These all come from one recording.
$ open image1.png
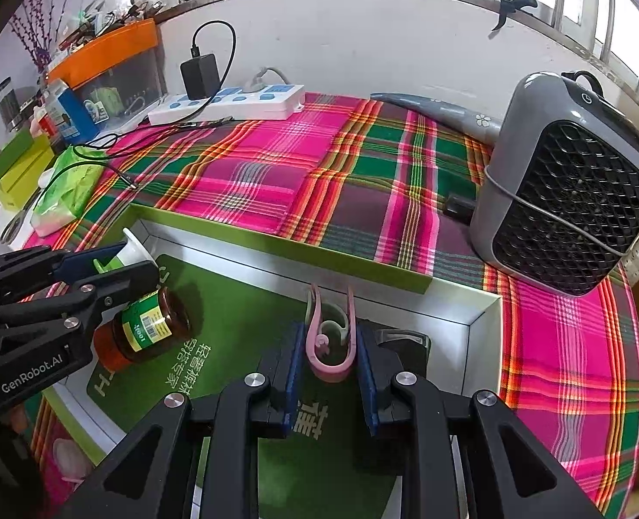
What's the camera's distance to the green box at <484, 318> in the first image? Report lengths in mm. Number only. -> 114
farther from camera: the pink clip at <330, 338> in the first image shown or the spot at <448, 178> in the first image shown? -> spot at <448, 178> in the first image shown
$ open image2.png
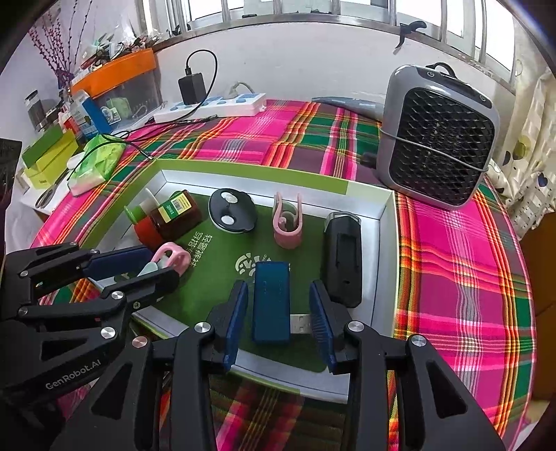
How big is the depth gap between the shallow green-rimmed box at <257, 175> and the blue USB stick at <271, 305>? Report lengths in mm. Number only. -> 61
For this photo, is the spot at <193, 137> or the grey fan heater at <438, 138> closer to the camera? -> grey fan heater at <438, 138>
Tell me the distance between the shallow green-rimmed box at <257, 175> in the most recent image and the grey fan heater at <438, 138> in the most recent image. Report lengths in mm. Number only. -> 163
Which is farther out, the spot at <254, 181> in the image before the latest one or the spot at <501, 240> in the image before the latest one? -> spot at <254, 181> in the image before the latest one
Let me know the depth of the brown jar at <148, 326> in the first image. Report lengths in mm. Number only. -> 108
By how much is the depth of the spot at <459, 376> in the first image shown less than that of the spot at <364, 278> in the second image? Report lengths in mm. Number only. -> 26
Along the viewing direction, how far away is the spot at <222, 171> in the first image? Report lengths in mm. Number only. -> 220
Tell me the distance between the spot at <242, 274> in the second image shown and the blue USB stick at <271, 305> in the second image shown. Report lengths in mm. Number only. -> 40
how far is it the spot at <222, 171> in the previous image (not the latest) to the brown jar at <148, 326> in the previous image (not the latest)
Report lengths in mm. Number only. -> 158
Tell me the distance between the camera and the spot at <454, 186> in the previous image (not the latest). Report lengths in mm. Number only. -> 207
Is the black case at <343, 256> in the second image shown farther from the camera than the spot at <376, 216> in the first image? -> no
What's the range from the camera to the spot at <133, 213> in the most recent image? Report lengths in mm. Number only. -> 160
